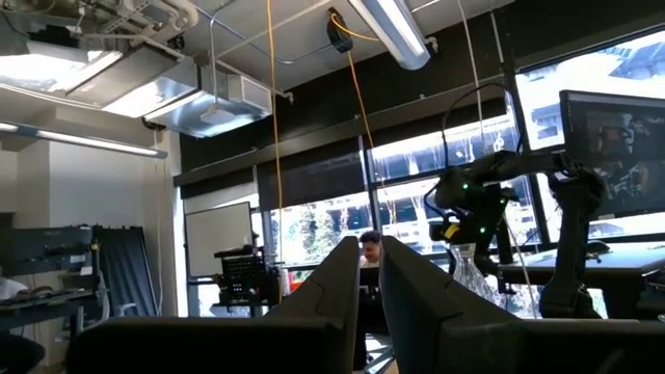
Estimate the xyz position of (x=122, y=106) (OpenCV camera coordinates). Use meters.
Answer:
(-1.960, -0.771, 3.059)

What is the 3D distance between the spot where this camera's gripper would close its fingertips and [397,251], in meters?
0.020

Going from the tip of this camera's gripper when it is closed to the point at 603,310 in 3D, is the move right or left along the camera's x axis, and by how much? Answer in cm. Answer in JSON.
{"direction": "right", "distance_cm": 72.3}

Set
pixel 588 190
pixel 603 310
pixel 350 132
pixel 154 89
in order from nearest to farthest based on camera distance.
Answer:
pixel 588 190, pixel 603 310, pixel 154 89, pixel 350 132

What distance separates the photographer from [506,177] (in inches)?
22.71

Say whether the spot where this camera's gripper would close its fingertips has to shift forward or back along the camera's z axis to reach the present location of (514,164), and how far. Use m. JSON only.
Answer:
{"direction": "forward", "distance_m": 0.473}

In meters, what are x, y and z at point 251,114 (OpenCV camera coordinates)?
(-0.869, -0.786, 3.491)

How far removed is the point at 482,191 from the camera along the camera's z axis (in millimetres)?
578

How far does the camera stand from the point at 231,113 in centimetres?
340.6

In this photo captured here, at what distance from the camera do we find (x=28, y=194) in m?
3.399

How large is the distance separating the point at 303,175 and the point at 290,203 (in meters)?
0.348

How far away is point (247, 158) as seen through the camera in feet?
12.705

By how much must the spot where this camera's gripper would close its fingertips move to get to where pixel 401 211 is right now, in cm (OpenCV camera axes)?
(65.0, 19.1, 326.1)

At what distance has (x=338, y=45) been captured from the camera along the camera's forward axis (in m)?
2.894

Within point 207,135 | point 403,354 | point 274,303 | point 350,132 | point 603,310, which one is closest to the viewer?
point 403,354

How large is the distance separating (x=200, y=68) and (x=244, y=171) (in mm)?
1284

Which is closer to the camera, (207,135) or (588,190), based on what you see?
(588,190)

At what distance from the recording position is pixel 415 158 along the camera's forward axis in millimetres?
3299

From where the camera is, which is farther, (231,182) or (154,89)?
(231,182)

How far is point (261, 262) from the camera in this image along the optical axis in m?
2.448

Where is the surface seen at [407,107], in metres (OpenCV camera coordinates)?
(0.680, -0.781, 3.165)

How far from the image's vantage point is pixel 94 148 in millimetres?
3436

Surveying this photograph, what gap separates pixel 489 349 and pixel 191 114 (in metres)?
3.691

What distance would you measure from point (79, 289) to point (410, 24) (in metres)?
3.355

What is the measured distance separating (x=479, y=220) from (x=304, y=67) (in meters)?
3.120

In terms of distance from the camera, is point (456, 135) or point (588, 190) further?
point (456, 135)

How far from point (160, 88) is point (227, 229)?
1.578 meters
